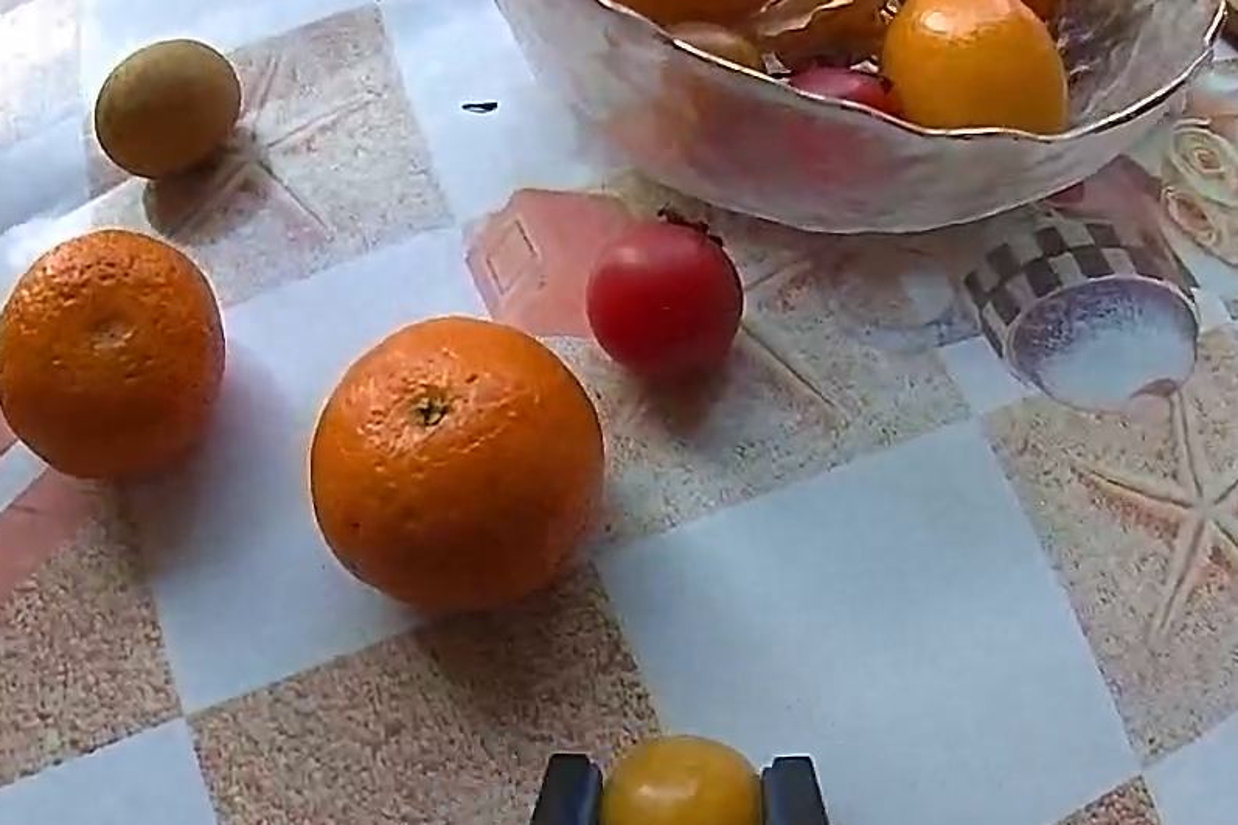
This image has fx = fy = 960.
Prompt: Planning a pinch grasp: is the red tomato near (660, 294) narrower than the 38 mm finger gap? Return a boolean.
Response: true

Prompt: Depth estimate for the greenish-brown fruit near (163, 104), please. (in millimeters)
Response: Roughly 137 mm.

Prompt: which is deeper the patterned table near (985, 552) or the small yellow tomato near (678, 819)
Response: The patterned table sits farther back.

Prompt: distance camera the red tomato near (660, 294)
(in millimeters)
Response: Maybe 133 mm.

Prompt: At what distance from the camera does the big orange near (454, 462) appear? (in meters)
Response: It's about 0.109 m away.

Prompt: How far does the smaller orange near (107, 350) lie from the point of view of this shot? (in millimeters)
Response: Estimated at 113 mm.

